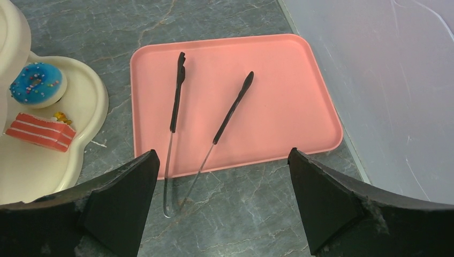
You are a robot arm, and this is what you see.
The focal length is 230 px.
Operator: how far ahead along the gripper direction is the pink tray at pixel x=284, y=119
Robot: 15.9 centimetres
Operator: Do we move right or left to line up with the pink tray?
Robot: right
Operator: In this picture, the blue doughnut is left of the gripper or right?
Robot: left
Operator: Approach-axis distance from fingertips to the blue doughnut, please.
Robot: 16.4 centimetres
